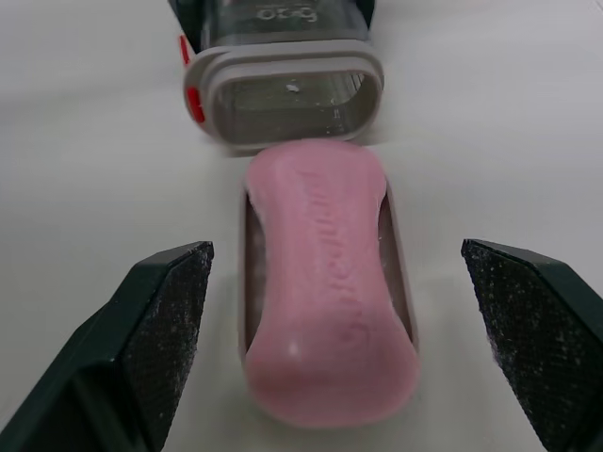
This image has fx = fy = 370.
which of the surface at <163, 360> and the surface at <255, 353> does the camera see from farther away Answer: surface at <255, 353>
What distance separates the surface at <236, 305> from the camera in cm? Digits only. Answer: 11.8
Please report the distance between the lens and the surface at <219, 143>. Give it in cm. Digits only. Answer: 15.5
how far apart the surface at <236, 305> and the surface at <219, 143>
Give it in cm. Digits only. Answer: 7.2
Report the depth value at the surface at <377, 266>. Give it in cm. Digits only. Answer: 10.5
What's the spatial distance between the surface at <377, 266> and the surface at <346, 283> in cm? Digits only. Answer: 1.3
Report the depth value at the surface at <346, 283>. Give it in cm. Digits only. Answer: 9.7
